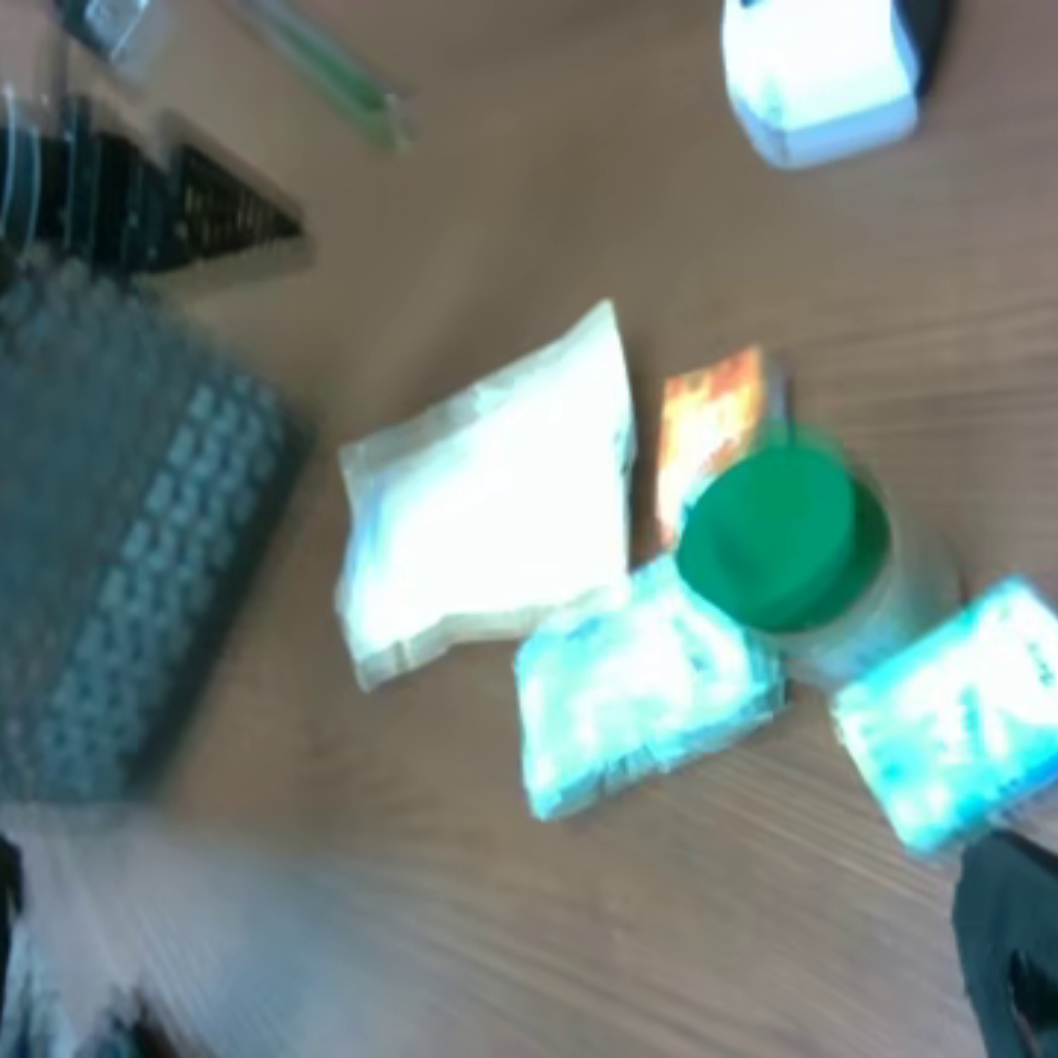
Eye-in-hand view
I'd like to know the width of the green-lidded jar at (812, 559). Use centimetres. It's about 5.6cm across.
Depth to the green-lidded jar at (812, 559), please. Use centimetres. Looks like 28.4cm.
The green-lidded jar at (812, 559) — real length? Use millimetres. Best guess, 82mm.
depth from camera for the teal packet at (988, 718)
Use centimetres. About 28.6cm from the camera.
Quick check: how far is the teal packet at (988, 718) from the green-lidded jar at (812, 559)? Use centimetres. 7.2cm or so.
